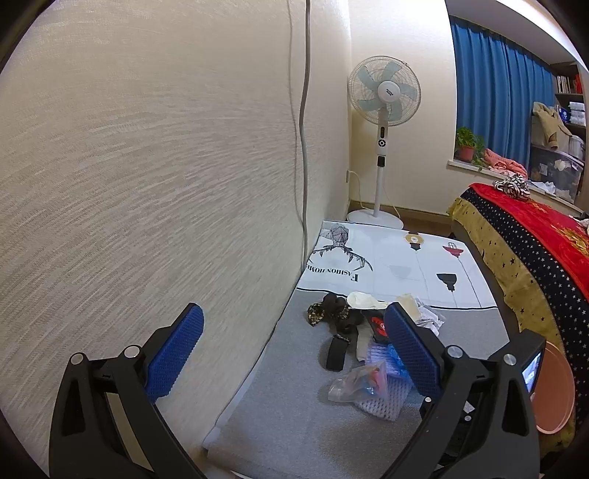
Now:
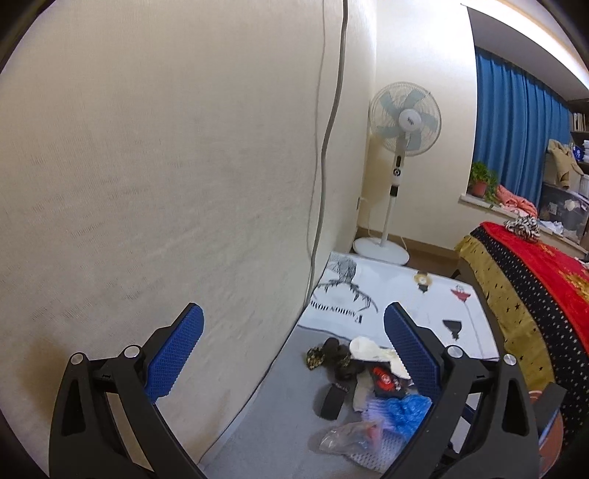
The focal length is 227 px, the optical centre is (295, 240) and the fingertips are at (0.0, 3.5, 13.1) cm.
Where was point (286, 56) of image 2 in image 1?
[256, 41]
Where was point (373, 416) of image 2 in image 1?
[376, 361]
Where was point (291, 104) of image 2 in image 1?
[265, 82]
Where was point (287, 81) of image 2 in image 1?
[259, 63]
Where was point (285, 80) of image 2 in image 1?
[258, 62]
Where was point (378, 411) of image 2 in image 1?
[380, 357]
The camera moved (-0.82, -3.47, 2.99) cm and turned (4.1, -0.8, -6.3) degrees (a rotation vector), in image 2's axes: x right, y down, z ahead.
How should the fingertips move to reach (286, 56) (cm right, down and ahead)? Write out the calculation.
Match in image 1: (256, 41)
Lens distortion: too large to triangulate
Depth by eye ~ 16.4 cm
Right of the camera ~ -0.8 cm
Down from the camera ~ -17.5 cm
Offset = (right, down, depth) - fingertips = (-0.8, -17.5, 16.4) - (0.0, 3.5, 13.1) = (-0.8, -21.0, 3.3) cm
Between the fingers? no
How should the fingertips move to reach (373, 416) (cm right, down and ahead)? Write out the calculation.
Match in image 1: (376, 361)
Lens distortion: too large to triangulate
Depth by eye ~ 21.3 cm
Right of the camera ~ 10.0 cm
Down from the camera ~ 22.4 cm
Offset = (right, down, depth) - fingertips = (10.0, 22.4, 21.3) - (0.0, 3.5, 13.1) = (10.0, 18.9, 8.2) cm
Between the fingers? no
